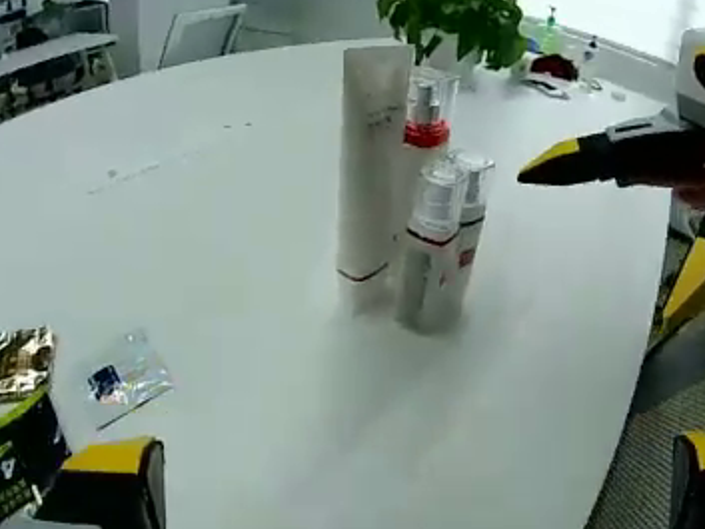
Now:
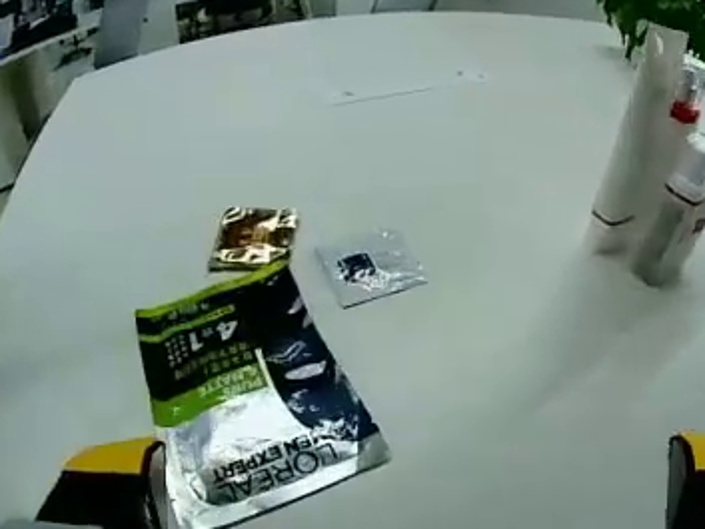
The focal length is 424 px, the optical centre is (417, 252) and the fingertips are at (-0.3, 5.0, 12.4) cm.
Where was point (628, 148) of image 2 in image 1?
[356, 193]
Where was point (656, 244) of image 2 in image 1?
[414, 292]
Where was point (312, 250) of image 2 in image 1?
[68, 369]
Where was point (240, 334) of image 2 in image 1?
[19, 471]
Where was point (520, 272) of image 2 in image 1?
[269, 354]
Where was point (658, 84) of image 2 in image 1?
[370, 115]
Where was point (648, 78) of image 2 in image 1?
[356, 111]
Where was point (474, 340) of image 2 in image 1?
[222, 443]
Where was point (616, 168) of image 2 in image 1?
[349, 218]
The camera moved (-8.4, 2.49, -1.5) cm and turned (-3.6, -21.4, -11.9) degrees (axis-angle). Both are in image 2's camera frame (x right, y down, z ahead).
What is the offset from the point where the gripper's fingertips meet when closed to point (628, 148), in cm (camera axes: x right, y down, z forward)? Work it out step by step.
In image 1: (356, 193)
Lens distortion: too large to triangulate
Depth by eye ≈ 26.8 cm
Right of the camera ≈ 15.0 cm
Down from the camera ≈ -7.4 cm
From the fingertips = (right, down, depth) - fingertips = (15.0, -7.4, 26.8) - (-0.3, 5.0, 12.4) = (15.3, -12.4, 14.4) cm
Between the fingers? no
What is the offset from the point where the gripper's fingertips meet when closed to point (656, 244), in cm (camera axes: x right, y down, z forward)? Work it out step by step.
In image 1: (414, 292)
Lens distortion: too large to triangulate
Depth by eye ≈ 28.7 cm
Right of the camera ≈ 18.3 cm
Down from the camera ≈ -0.6 cm
From the fingertips = (right, down, depth) - fingertips = (18.3, -0.6, 28.7) - (-0.3, 5.0, 12.4) = (18.6, -5.6, 16.3) cm
Between the fingers? no
